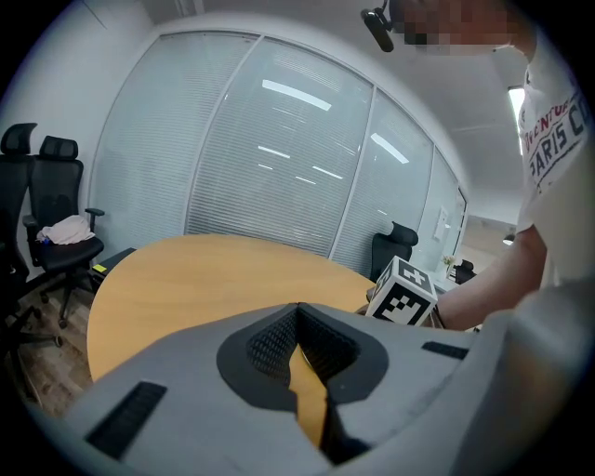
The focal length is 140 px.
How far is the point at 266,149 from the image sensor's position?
0.826 metres

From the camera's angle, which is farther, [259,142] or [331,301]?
[259,142]

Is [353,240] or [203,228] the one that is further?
[353,240]

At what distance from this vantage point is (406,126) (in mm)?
1039

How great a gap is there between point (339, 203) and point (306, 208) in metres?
0.275

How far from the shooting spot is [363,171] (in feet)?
3.365

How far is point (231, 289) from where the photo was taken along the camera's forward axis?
0.335 m

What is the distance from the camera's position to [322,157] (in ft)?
3.042

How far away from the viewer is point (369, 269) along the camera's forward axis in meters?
1.283

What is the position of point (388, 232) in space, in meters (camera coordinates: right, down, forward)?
(0.903, -0.029, 1.248)

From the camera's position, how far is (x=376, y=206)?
3.730 feet

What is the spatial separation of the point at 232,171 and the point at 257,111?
459 mm

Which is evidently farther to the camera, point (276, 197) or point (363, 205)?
point (363, 205)

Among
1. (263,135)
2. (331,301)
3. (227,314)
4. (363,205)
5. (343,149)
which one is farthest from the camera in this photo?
(363,205)

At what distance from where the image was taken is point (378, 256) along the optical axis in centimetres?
113.3

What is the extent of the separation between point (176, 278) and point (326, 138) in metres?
1.154

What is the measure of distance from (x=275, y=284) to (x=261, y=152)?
816 mm

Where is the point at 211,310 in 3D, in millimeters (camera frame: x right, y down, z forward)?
(-177, 154, 245)

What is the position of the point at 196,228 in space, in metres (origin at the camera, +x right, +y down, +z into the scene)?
(-0.678, -0.051, 0.832)

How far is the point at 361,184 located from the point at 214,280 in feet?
3.817

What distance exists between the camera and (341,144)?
93.5 centimetres

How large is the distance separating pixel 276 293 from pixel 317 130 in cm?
106.7

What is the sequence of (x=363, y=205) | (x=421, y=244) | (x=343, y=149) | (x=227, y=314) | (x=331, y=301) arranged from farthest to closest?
(x=421, y=244), (x=363, y=205), (x=343, y=149), (x=331, y=301), (x=227, y=314)
